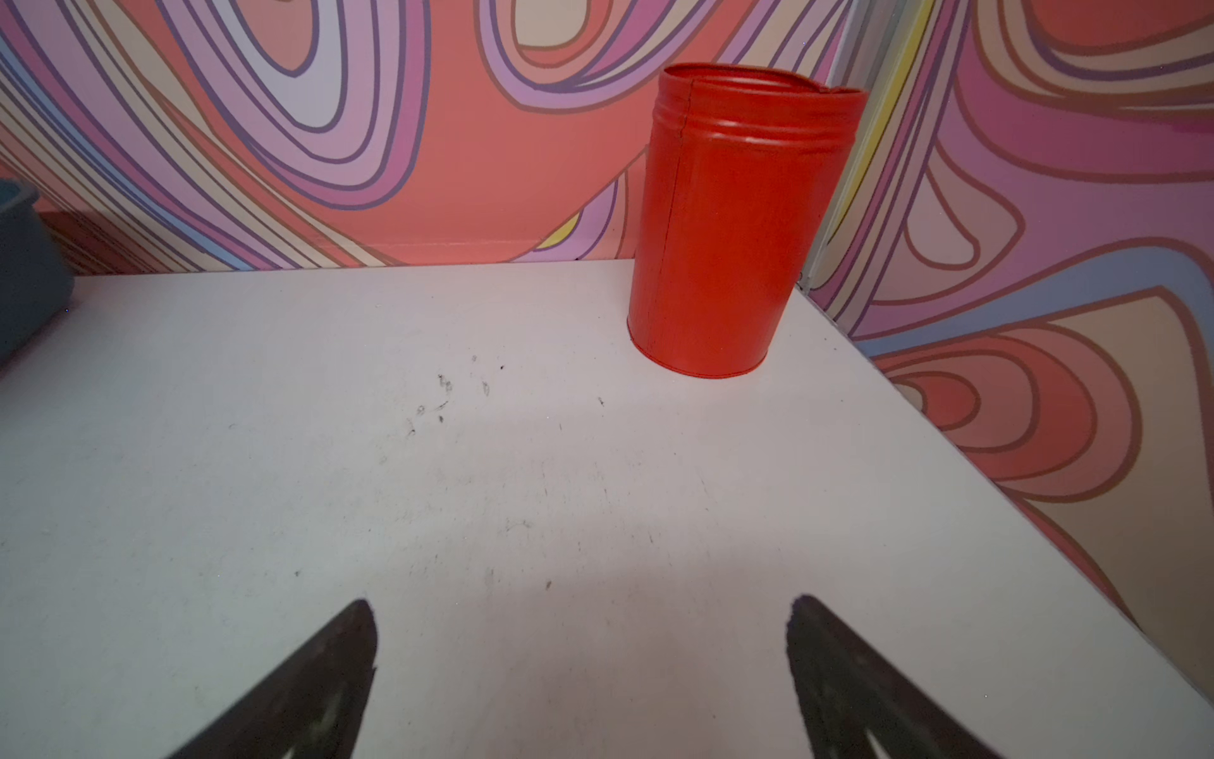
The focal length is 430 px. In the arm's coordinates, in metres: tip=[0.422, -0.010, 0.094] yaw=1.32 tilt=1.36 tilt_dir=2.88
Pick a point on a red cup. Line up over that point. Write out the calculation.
Red cup: pixel (752, 138)
Spot straight below the gripper: (573, 741)
Gap right in the image ≈ 0.078 m
Gap up in the image ≈ 0.199 m
Image right, in the arm's axes = (cos(yaw), sin(yaw)) = (cos(1.32), sin(1.32)) = (0.248, 0.969)
Image up, in the arm's axes = (-sin(yaw), cos(yaw)) = (-0.969, 0.248)
Move = gap right * image right + gap up * image up = 0.078 * (0.248, 0.969) + 0.199 * (-0.969, 0.248) = (-0.173, 0.125) m
Target = tip + move = (0.422, -0.010) + (-0.173, 0.125) = (0.249, 0.115) m
Distance to move = sqrt((-0.173)^2 + 0.125^2) = 0.213 m
Lined up before the move (within 0.02 m)? 0.213 >= 0.02, so no
